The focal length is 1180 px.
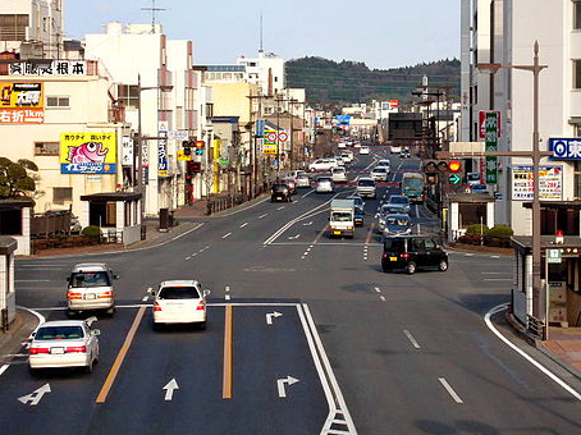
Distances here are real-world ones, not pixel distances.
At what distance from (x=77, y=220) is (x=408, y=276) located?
1165 inches

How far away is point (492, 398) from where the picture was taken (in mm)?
28558

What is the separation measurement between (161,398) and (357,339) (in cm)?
1076

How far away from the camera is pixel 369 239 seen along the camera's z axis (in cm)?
7862

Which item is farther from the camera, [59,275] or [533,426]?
[59,275]

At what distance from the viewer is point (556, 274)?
4146cm

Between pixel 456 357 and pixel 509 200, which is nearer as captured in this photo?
pixel 456 357

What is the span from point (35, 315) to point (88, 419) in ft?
60.0

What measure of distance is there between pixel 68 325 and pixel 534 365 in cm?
1313

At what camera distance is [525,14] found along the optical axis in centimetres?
6966

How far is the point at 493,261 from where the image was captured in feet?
213

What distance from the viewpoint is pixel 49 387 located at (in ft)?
100

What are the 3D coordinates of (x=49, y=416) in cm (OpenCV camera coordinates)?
(-546, 451, 2681)

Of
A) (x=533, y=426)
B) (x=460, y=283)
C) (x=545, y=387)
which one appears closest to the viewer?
(x=533, y=426)

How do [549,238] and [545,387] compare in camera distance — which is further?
[549,238]

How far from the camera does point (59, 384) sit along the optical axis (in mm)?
30829

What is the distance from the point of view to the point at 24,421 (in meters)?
26.4

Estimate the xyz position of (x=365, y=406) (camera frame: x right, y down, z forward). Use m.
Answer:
(1.75, 4.42, 27.56)

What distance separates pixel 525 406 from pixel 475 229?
44923 mm

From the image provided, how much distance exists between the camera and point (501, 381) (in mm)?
30844

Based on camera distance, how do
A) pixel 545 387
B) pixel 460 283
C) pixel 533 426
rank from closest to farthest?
pixel 533 426
pixel 545 387
pixel 460 283

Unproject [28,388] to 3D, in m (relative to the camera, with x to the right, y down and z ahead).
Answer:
(-6.72, 4.39, 30.40)

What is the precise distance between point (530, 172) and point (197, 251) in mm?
19775
